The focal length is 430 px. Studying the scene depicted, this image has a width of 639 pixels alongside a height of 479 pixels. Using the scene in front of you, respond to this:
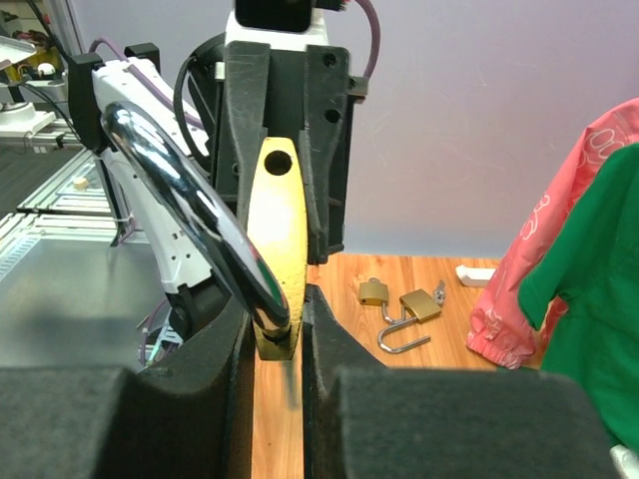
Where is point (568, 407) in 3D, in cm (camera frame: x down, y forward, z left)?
(1.3, 3.3, -1.9)

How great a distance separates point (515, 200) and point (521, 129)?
0.461ft

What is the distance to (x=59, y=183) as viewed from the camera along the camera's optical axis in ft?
3.423

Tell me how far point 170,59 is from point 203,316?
1.397ft

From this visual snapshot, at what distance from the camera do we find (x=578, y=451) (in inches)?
1.21

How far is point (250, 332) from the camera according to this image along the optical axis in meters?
0.104

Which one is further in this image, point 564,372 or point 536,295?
point 564,372

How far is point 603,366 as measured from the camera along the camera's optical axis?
0.511 m

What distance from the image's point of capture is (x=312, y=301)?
0.120m

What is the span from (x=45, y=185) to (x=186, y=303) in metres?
0.753

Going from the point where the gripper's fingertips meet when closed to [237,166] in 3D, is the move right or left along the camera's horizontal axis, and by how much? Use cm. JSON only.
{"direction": "left", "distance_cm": 2.2}

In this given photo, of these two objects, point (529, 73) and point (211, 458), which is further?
point (529, 73)

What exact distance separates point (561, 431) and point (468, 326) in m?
0.716

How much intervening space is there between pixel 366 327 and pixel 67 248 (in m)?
0.614

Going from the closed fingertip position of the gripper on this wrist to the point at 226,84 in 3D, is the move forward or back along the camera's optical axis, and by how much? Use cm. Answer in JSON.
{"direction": "forward", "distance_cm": 4.9}

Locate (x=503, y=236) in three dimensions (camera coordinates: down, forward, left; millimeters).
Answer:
(-7, 867, -365)

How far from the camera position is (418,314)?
70.5 cm

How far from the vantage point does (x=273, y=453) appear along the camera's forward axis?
52.7 cm

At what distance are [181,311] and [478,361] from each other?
0.434 meters

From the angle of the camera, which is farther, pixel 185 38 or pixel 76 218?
pixel 76 218

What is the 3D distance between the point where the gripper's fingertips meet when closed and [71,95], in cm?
42.1

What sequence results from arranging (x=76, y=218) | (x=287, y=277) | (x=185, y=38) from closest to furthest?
1. (x=287, y=277)
2. (x=185, y=38)
3. (x=76, y=218)

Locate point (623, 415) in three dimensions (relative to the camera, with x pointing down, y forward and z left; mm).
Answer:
(205, 510, -352)

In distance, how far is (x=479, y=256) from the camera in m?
0.900

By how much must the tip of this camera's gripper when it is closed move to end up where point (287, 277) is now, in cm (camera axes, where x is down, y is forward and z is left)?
(-0.8, -2.8, -0.3)

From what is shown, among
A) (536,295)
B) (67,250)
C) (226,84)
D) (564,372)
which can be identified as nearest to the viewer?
(226,84)

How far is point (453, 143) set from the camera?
0.758 meters
